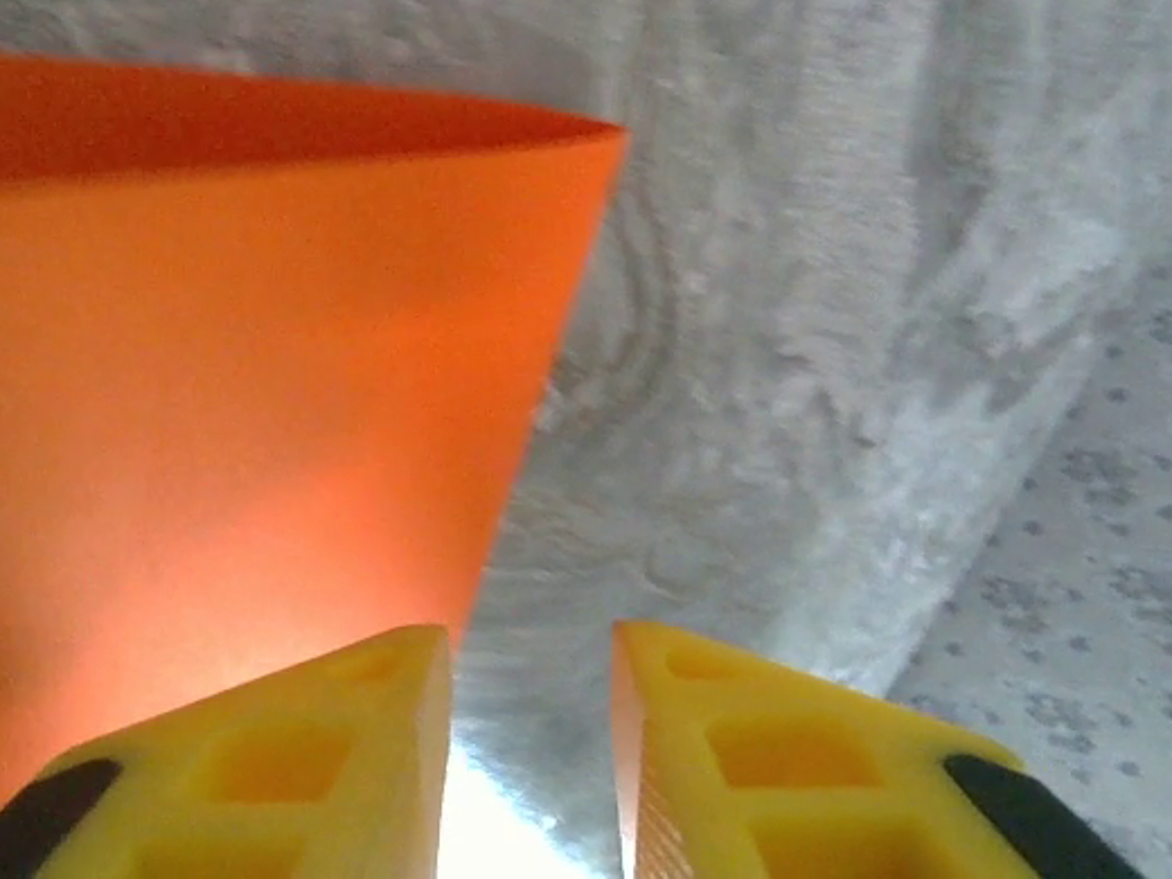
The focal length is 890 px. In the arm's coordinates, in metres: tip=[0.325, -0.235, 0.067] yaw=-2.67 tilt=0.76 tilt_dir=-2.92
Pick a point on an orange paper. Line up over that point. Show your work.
Orange paper: pixel (194, 343)
Going straight down, the gripper lands at: (303, 459)
Offset right in the image ≈ -0.011 m
Offset up in the image ≈ 0.025 m
Image right, in the arm's axes = (cos(yaw), sin(yaw)) = (cos(-2.67), sin(-2.67)) = (-0.891, -0.454)
Image up, in the arm's axes = (-sin(yaw), cos(yaw)) = (0.454, -0.891)
Move = offset right × image right + offset up × image up = -0.011 × (-0.891, -0.454) + 0.025 × (0.454, -0.891) = (0.021, -0.017) m
New position = tip + move = (0.325, -0.235) + (0.021, -0.017) = (0.346, -0.252) m
Length of the move = √(0.021² + (-0.017)²) = 0.027 m
Lined up before moving (within 0.02 m)? 0.027 ≥ 0.02, so no
